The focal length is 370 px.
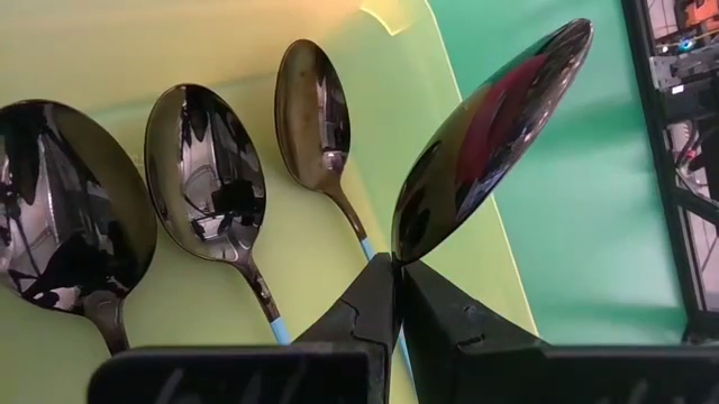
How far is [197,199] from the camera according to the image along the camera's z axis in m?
0.116

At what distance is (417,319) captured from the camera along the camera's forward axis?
0.266 ft

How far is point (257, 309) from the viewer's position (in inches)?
5.74

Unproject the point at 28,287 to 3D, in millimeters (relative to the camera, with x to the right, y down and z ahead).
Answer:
(-89, 22, 96)

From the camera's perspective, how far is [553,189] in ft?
1.093

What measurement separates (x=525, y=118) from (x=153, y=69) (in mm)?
130

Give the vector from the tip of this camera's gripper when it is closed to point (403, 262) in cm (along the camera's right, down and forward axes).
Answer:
(0.0, -0.5, -2.0)

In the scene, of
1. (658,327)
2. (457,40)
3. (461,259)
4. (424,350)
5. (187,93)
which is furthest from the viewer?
(658,327)

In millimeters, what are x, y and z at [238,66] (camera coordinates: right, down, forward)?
(-53, -59, 154)

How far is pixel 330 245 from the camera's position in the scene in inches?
6.82

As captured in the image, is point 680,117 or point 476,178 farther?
point 680,117

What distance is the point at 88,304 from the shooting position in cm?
10.5

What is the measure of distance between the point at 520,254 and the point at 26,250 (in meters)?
0.286

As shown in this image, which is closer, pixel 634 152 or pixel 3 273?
pixel 3 273

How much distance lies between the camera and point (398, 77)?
0.706 ft

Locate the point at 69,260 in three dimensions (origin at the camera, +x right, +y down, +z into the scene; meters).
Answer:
(-0.080, 0.015, 0.098)

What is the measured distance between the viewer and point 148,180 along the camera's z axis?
11.4 centimetres

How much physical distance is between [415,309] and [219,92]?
0.119 meters

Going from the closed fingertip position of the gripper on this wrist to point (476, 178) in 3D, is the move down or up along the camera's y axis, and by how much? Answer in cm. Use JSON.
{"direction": "up", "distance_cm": 2.5}

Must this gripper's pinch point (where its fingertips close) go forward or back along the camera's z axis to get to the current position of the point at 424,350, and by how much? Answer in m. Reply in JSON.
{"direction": "back", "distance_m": 0.033}

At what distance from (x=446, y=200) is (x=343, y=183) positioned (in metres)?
0.104

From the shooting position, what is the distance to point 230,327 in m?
0.138

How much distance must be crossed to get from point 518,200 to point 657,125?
45.9 cm

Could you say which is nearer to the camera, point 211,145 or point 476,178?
point 476,178

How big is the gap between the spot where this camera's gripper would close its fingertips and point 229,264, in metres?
0.067

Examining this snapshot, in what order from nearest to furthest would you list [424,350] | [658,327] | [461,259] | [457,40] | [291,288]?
1. [424,350]
2. [291,288]
3. [461,259]
4. [457,40]
5. [658,327]
